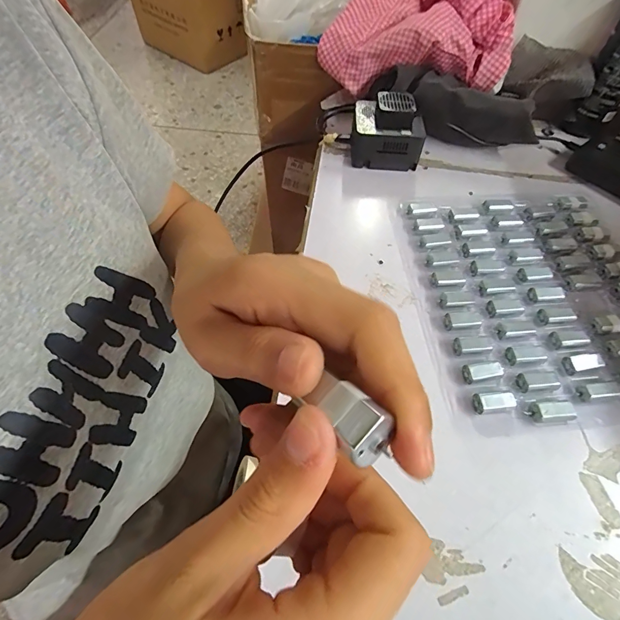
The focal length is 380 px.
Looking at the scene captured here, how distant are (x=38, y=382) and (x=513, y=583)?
0.963 feet

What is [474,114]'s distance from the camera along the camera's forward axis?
447 mm

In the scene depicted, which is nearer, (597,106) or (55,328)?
(55,328)

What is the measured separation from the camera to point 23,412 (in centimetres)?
17.7

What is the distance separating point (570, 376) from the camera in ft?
0.996

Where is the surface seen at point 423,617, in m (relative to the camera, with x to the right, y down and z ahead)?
(0.067, 0.180, 0.224)

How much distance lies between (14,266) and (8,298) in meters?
0.015

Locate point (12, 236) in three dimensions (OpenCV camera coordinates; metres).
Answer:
(-0.136, -0.034, 0.176)

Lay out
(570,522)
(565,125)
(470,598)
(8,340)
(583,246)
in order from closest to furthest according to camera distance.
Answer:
1. (8,340)
2. (470,598)
3. (570,522)
4. (583,246)
5. (565,125)

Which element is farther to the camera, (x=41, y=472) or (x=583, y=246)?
(x=583, y=246)

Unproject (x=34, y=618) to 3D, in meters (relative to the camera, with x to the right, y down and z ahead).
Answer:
(-0.234, 0.261, 0.324)

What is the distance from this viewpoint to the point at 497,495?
26.1cm

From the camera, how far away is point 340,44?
48.5 cm

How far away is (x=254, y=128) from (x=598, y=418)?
1785 millimetres

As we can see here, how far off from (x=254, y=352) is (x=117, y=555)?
1.128ft

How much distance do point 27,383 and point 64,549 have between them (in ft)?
0.316

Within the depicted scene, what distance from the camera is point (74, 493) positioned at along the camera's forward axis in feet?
0.646

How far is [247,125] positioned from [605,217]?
1633 millimetres

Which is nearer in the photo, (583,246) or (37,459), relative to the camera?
(37,459)

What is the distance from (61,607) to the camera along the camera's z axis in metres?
0.324

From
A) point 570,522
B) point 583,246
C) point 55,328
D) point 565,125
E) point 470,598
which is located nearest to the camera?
point 55,328

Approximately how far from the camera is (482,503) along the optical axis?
10.18 inches

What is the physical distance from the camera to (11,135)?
17.7 cm
